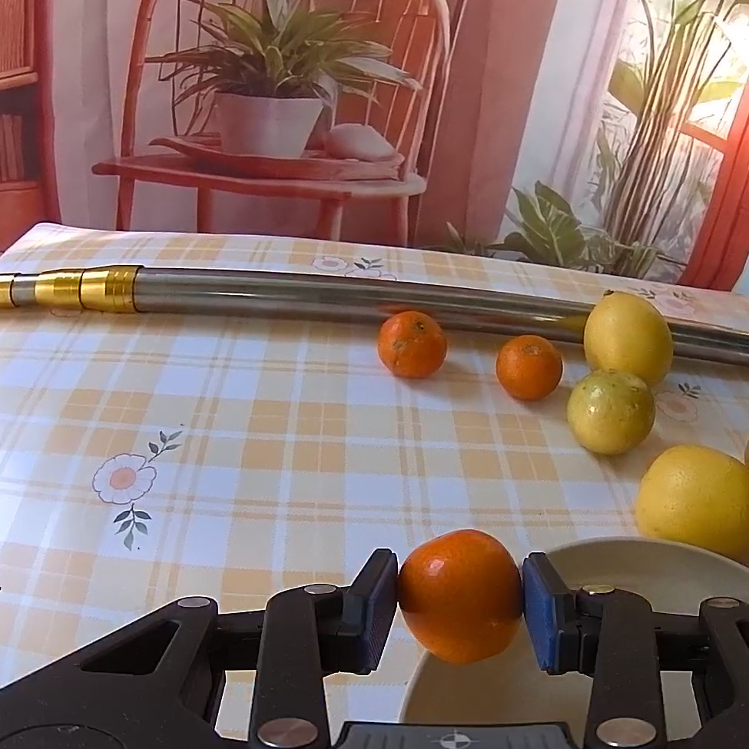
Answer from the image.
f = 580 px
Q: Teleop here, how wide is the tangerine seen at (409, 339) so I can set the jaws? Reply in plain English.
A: 38 mm
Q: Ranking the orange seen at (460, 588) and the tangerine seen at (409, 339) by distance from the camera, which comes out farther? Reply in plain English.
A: The tangerine is the farther one.
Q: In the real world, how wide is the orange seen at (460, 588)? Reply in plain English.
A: roughly 31 mm
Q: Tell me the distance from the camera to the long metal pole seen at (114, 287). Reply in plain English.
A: It's about 303 mm away.
